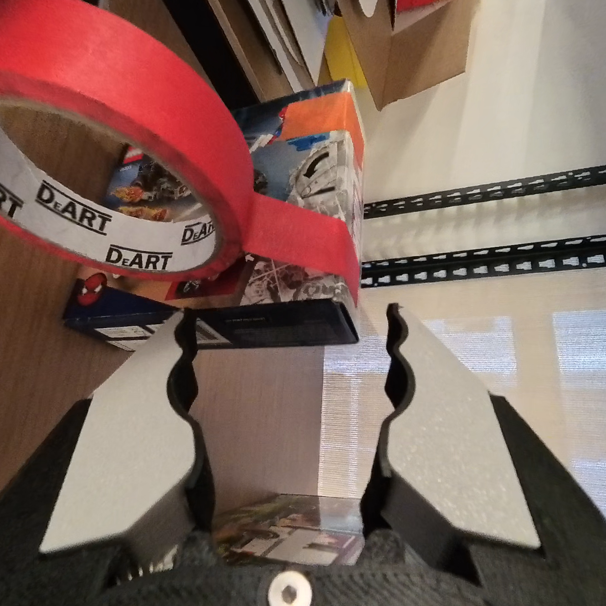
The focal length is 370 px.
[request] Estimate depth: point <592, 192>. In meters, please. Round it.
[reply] About 0.59m.
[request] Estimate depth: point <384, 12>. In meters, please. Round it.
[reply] About 0.45m.
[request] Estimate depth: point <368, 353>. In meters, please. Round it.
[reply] About 0.61m.
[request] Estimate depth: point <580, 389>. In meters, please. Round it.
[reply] About 0.50m.
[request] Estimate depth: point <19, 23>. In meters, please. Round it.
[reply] About 0.08m.
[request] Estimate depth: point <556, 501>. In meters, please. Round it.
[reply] About 0.06m.
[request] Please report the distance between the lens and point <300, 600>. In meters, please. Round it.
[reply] About 0.05m.
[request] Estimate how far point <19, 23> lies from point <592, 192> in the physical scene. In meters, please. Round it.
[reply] About 0.72m.
